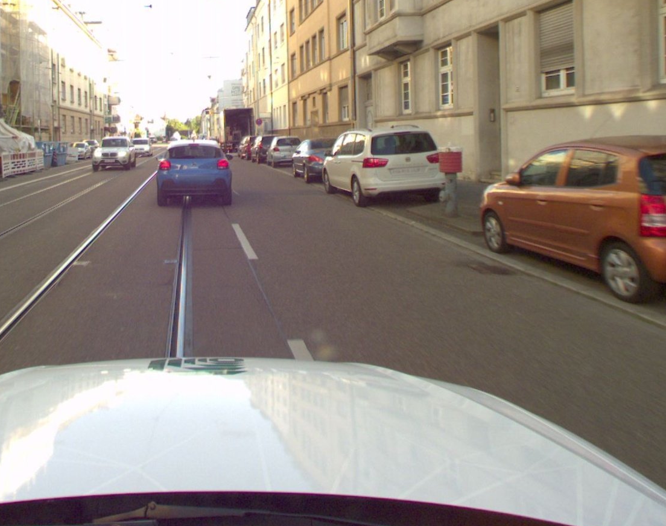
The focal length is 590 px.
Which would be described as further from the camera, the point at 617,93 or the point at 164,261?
the point at 617,93

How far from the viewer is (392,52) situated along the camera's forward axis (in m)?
21.5

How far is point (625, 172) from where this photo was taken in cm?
625

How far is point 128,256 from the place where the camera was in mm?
7513

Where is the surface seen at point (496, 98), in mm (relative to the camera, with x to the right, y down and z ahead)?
(4154, -4313, 16337)

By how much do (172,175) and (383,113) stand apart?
43.9ft

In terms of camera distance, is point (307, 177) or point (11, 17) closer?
point (307, 177)

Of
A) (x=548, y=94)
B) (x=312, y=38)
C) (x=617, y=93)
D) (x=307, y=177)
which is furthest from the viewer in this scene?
(x=312, y=38)

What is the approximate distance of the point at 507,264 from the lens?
26.5 feet

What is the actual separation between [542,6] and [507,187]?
700cm

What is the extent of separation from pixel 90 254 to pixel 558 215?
558 centimetres

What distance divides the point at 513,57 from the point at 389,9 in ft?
21.6

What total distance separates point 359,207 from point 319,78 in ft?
70.9

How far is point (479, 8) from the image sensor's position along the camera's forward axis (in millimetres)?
15645

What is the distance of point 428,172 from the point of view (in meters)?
13.2

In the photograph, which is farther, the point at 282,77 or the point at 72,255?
the point at 282,77

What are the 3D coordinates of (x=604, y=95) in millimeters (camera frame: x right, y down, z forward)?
(4817, -3115, 11836)

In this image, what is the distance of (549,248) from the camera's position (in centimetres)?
747

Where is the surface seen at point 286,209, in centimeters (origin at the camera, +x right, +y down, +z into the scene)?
(-104, -111, 1280)

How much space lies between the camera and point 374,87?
24278mm

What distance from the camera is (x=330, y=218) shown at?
11.6 metres

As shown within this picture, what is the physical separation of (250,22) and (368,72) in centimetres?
4505

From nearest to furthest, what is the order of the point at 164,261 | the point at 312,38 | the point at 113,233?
the point at 164,261 < the point at 113,233 < the point at 312,38
